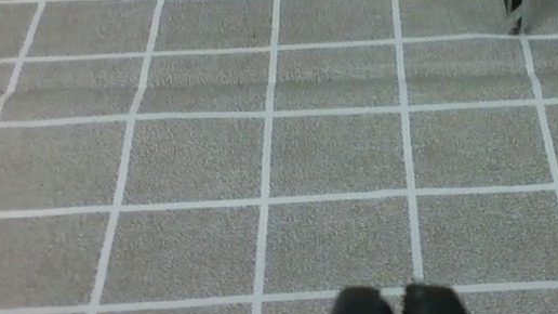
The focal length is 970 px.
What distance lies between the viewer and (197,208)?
1.047 feet

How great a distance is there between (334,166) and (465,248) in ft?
0.18

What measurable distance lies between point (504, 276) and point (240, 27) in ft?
0.51

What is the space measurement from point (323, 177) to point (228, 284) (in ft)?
0.17

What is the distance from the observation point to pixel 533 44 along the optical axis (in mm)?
363

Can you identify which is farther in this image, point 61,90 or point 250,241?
point 61,90

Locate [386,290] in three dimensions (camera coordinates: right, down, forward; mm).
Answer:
(32, 39, 287)

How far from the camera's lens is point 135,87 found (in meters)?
0.37

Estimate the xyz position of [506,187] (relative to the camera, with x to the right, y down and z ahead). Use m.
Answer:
(0.074, 0.010, 0.312)

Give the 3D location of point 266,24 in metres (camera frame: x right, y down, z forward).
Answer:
(-0.005, -0.053, 0.387)

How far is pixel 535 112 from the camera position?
0.34 metres

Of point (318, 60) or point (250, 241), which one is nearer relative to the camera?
point (250, 241)

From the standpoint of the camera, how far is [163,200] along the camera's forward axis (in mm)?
323

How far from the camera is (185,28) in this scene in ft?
1.28

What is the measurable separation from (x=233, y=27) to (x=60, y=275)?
0.13m

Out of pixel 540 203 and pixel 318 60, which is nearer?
pixel 540 203

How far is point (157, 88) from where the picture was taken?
364 millimetres

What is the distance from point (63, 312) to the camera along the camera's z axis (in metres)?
0.29

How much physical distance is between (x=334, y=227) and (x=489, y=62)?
98 millimetres

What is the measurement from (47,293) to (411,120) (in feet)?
0.43

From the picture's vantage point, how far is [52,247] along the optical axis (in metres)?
0.31
